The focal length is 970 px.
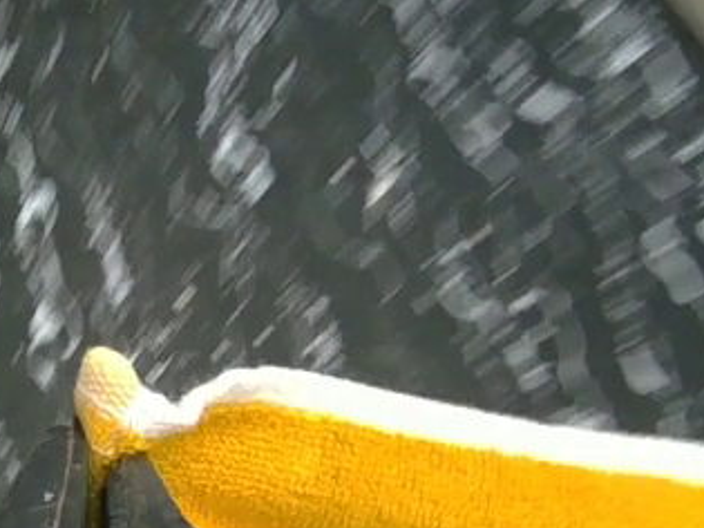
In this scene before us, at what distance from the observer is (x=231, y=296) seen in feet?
1.807

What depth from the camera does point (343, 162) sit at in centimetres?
62.0

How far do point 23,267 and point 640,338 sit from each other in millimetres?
367

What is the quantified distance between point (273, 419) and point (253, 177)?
0.459m

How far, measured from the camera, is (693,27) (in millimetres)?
771

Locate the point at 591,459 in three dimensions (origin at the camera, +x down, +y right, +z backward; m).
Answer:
(0.029, 0.034, -0.154)

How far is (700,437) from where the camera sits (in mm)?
610

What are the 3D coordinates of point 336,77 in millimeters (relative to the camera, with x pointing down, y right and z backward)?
(-120, -13, -649)

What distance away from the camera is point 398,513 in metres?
0.150

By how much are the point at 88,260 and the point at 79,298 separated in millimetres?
25

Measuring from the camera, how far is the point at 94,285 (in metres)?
0.526

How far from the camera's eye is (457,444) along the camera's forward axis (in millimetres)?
149

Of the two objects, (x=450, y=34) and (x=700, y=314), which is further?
(x=450, y=34)

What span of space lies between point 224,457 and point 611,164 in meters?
0.580

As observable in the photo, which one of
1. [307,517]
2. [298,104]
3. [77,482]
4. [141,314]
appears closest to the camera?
[77,482]

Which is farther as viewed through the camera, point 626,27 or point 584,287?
point 626,27

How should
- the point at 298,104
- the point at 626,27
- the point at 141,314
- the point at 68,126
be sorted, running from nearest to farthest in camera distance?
the point at 141,314 < the point at 68,126 < the point at 298,104 < the point at 626,27

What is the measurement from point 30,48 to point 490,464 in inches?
20.23

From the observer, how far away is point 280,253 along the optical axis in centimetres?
57.4

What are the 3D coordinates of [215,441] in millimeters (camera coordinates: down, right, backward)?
(26, -20, -141)

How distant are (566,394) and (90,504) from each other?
1.665 feet

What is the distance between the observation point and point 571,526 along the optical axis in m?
0.156

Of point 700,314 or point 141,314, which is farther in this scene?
point 700,314
